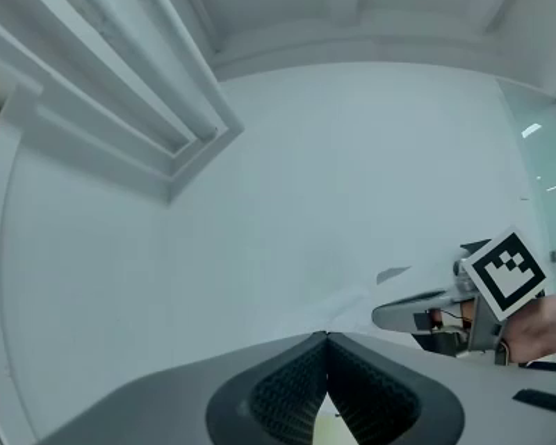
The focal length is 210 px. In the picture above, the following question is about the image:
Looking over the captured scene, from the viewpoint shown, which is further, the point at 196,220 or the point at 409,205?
the point at 196,220

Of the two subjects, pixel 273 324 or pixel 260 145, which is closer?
pixel 273 324

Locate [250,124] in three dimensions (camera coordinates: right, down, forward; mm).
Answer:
(-196, -648, 1362)

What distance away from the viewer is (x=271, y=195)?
123.1 centimetres

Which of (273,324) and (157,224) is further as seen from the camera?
(157,224)

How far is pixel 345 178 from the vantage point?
3.804 ft

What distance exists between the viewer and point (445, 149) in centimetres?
106.0

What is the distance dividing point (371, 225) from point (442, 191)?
0.52m

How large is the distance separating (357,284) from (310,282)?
0.846 ft

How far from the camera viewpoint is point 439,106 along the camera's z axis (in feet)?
3.68

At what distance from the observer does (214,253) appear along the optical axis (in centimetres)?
123.8

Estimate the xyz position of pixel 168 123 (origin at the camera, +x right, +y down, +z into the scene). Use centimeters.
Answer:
(-65.6, -57.7, 116.7)

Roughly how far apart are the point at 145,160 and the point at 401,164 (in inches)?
67.11

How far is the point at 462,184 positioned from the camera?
996 mm

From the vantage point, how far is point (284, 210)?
1.20 m

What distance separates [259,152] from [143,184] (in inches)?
32.59

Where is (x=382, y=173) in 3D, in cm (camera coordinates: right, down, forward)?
(60.7, -30.4, 112.0)

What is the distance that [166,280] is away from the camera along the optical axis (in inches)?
50.35

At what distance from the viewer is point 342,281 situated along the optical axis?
105.5 centimetres

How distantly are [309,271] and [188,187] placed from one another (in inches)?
36.83

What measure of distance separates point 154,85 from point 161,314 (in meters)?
1.28
